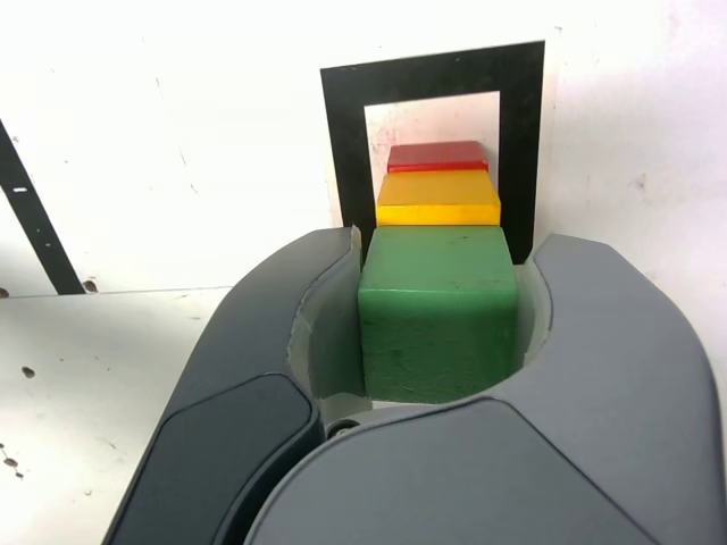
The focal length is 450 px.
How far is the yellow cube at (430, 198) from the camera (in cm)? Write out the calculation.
Real size ~ 3.9 cm
Opposite edges: (378, 198), (498, 198)
Apparent size = 498 - 378 = 120 px
Depth = focal length * real size / apparent size = 450 * 3.9 / 120 = 14.6 cm
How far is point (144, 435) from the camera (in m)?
0.335
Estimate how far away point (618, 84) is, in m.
0.190
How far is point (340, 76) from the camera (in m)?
0.200
